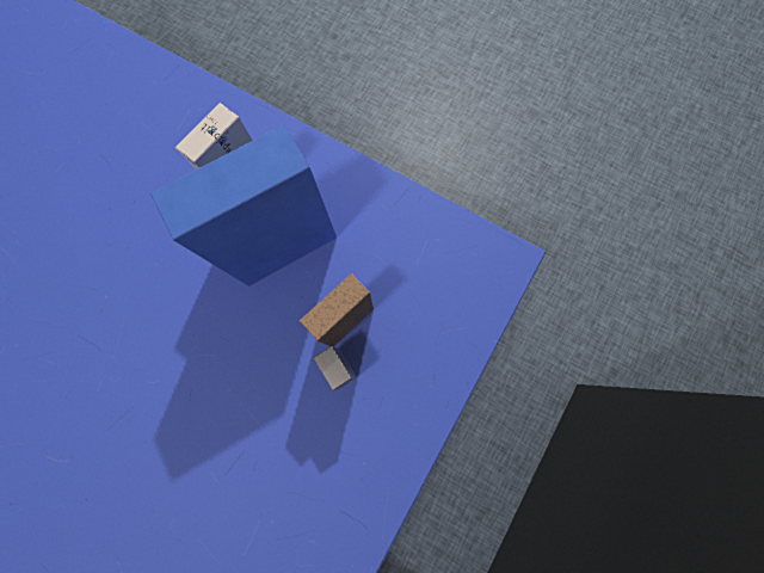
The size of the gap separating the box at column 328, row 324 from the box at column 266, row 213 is 0.07 m.
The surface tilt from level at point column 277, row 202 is 90°.
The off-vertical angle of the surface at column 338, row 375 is 89°.
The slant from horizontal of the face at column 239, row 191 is 0°.
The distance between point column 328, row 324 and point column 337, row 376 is 0.05 m.
